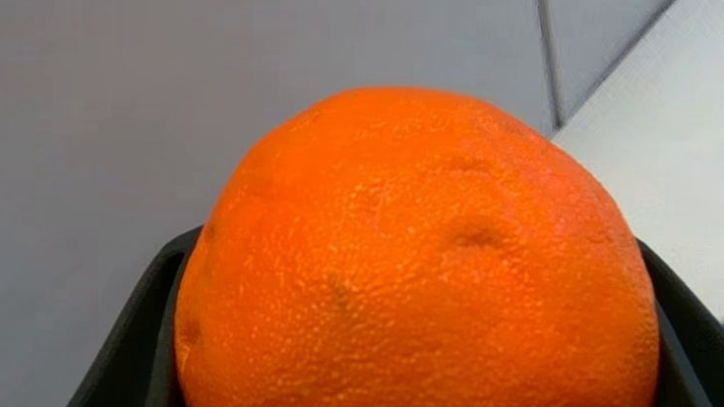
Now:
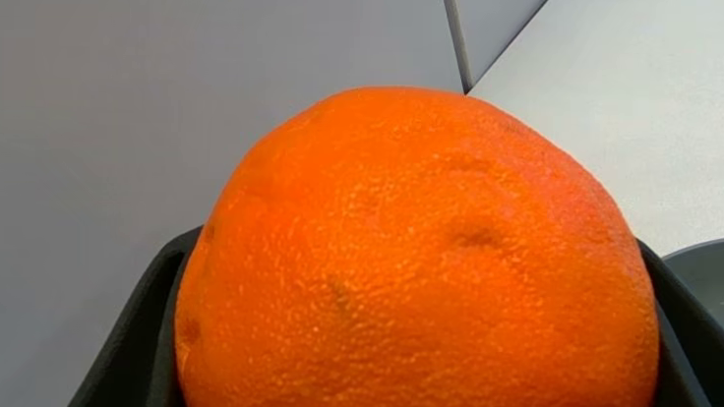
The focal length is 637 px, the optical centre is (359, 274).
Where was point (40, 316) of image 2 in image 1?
hidden
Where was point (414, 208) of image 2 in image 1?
moved
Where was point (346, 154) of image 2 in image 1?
moved
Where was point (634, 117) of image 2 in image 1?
[723, 163]
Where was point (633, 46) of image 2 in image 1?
[723, 91]
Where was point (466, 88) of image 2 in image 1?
[557, 125]
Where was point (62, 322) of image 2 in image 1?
hidden
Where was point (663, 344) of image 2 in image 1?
on the gripper
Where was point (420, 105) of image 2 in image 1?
on the gripper
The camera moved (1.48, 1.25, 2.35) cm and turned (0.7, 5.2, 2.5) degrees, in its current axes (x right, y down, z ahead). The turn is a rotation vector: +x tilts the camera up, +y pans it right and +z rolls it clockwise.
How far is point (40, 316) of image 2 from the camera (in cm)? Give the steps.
In image 1: hidden, so can't triangulate
Estimated depth ≈ 16.3 cm
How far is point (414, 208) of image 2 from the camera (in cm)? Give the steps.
In image 1: it moved, so can't triangulate
Estimated depth ≈ 7.3 cm
